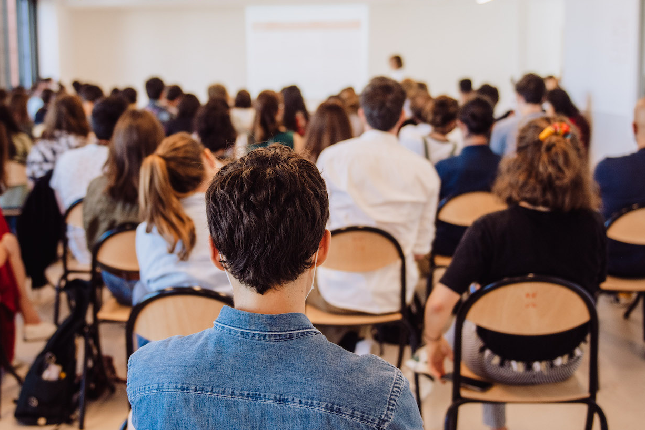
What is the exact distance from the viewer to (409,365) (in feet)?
10.7

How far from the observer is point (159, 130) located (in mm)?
3024

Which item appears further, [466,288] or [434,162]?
[434,162]

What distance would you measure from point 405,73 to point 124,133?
41.2 feet

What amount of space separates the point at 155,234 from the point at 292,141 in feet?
8.91

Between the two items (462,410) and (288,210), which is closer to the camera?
(288,210)

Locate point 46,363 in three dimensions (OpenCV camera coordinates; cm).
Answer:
(-114, 61, 283)

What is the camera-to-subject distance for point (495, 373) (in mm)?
2207

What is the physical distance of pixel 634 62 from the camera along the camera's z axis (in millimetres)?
5673

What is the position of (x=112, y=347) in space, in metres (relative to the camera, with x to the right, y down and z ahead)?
(-1.09, 0.69, 3.59)

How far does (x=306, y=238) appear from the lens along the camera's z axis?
3.32 ft

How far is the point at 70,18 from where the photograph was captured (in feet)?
46.8

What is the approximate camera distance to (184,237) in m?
2.27

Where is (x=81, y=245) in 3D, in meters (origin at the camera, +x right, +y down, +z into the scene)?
(-1.19, 0.15, 3.36)

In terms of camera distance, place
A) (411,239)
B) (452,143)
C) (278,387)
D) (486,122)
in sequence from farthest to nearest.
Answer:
1. (452,143)
2. (486,122)
3. (411,239)
4. (278,387)

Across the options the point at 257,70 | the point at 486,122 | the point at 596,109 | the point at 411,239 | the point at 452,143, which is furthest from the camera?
the point at 257,70

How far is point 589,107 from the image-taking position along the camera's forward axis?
674cm

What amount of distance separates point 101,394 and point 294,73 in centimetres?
1211

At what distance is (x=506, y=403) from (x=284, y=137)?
302 centimetres

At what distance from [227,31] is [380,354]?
40.4ft

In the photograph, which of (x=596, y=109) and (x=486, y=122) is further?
(x=596, y=109)

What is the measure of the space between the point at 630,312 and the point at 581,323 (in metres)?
2.33

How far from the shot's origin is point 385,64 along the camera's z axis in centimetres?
1450
